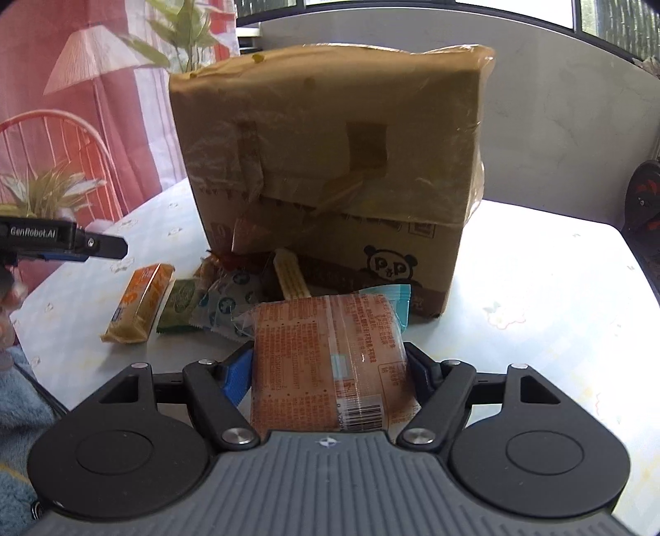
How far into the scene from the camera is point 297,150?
224mm

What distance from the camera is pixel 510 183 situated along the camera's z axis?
4.444 feet

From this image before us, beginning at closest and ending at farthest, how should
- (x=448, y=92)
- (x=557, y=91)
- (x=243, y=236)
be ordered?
1. (x=448, y=92)
2. (x=243, y=236)
3. (x=557, y=91)

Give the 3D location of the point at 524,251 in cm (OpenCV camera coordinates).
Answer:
(24.9, -2.8, 33.6)

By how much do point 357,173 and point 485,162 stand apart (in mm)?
1440

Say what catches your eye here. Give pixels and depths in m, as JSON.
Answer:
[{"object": "cardboard box", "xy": [330, 165], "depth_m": 0.220}, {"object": "flat orange-brown snack pack", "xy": [326, 363], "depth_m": 0.114}]

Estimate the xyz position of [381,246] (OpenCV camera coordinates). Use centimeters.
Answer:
(4.3, -2.2, 24.8)

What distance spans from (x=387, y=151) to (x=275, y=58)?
0.342ft

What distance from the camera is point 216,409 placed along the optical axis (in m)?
0.07

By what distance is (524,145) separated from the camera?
47.21 inches

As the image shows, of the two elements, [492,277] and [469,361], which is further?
[492,277]

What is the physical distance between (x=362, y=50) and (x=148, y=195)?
2.097 ft

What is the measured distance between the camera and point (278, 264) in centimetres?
25.8

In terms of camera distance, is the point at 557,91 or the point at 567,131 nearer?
the point at 557,91

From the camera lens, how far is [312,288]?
0.31 meters

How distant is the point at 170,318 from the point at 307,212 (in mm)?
171

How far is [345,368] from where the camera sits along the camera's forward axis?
112mm

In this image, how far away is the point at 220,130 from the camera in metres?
0.25
